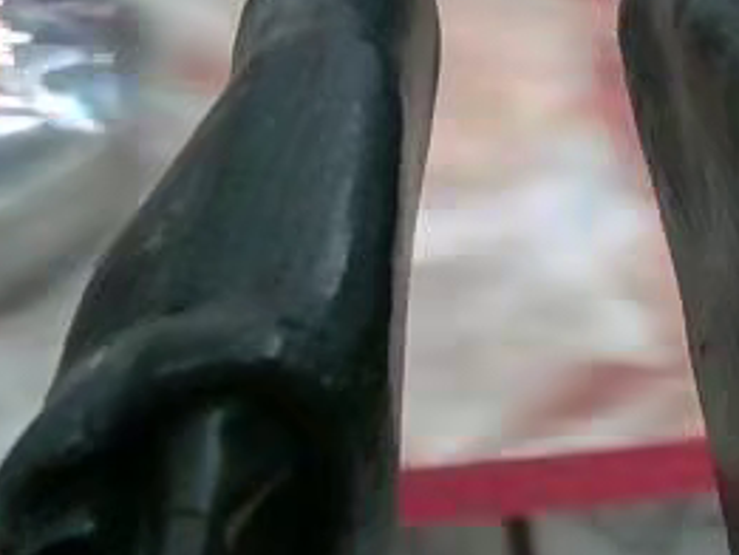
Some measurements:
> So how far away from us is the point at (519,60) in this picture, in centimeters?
approx. 38 centimeters
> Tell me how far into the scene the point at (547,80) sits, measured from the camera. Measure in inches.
approx. 15 inches
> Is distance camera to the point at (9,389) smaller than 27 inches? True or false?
true
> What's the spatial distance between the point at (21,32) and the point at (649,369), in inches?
approx. 9 inches
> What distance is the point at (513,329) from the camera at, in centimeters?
approx. 28 centimeters
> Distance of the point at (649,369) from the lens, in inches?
approx. 10 inches
